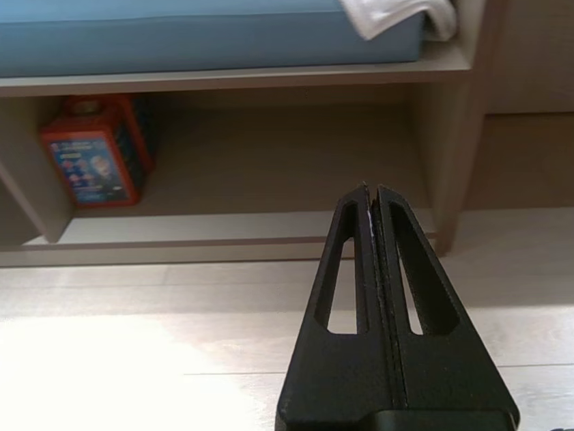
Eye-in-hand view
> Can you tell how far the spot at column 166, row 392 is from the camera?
It's roughly 77.8 cm from the lens.
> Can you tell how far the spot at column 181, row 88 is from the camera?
It's roughly 69.0 cm from the lens.
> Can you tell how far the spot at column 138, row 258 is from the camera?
It's roughly 97.1 cm from the lens.
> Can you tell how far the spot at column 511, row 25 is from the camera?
It's roughly 106.2 cm from the lens.
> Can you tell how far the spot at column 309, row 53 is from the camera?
It's roughly 65.3 cm from the lens.
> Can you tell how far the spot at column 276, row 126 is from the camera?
It's roughly 117.6 cm from the lens.
